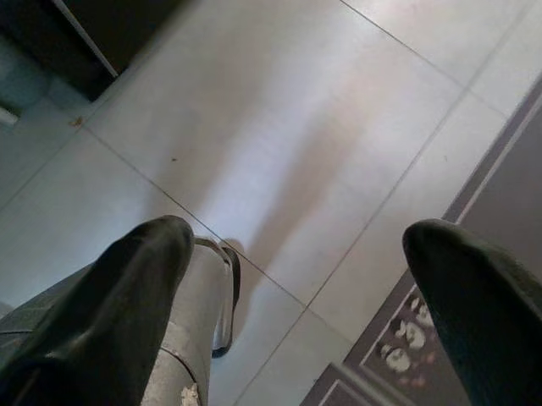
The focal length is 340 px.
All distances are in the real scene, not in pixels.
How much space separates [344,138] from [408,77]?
8.31 inches

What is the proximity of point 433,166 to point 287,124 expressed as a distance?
0.324m

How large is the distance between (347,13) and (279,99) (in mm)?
267

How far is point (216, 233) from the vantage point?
0.668m

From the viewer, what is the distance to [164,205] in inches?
26.41

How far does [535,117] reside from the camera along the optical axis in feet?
2.514

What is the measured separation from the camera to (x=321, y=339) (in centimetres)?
66.1

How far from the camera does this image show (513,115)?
760 mm

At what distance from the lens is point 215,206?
2.214 feet

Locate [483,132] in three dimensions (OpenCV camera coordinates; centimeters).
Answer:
(47.0, -15.1, 75.1)

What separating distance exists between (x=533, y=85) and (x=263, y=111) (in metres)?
0.620

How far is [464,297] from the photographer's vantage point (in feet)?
0.251

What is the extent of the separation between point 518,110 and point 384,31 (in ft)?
1.146

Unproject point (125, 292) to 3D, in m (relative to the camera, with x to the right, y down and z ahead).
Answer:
(-0.027, 0.017, 0.063)

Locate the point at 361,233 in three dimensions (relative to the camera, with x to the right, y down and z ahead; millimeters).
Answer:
(182, 67, 689)

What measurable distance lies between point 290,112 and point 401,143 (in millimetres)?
246

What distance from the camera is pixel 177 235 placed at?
0.303ft

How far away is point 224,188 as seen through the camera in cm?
68.2
